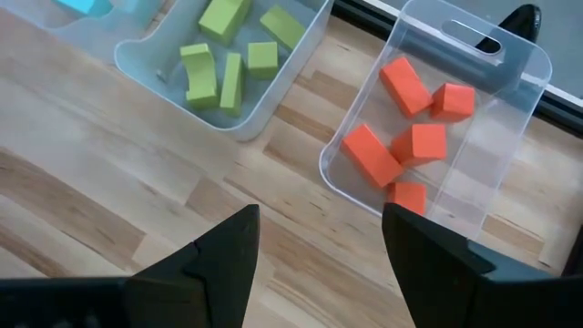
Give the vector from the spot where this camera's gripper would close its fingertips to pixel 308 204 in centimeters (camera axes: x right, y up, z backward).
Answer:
(0.1, -2.4, -20.8)

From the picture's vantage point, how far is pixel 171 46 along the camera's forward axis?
1.033 ft

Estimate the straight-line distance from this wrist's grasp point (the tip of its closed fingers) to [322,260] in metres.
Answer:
0.216

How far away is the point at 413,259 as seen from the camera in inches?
3.27

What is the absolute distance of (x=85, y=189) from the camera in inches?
12.55

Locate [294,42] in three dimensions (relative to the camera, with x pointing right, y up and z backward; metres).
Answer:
(-0.003, 0.134, -0.322)

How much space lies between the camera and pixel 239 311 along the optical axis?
81mm

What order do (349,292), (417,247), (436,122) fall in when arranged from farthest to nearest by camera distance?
(436,122) > (349,292) > (417,247)

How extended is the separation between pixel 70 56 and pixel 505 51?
472 millimetres

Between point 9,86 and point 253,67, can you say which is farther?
point 9,86

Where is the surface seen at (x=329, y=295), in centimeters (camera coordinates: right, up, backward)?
(3.3, -13.5, -30.2)

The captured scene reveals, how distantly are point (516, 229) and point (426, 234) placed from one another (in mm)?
314

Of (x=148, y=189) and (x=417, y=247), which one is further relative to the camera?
(x=148, y=189)

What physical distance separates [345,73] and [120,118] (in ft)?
0.858

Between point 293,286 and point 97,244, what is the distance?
21.3 cm

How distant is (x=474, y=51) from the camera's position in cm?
30.2

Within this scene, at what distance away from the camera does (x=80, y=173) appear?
12.65 inches

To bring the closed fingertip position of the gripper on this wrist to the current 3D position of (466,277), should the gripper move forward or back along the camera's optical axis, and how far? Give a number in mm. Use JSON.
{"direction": "back", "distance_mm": 48}

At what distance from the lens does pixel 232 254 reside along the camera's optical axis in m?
0.074

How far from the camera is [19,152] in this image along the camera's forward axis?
0.325 m

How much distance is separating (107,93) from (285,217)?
9.79 inches

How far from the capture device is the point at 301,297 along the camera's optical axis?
0.991 ft

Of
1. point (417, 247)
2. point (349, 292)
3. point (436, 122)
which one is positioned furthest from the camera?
point (436, 122)

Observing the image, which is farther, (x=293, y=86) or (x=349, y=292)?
(x=293, y=86)

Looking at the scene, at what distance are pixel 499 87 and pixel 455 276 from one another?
337 millimetres

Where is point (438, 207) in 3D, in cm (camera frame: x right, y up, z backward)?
(15.3, -4.6, -31.8)

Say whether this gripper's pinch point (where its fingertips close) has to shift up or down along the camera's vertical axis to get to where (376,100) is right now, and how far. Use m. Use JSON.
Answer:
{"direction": "up", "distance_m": 0.091}
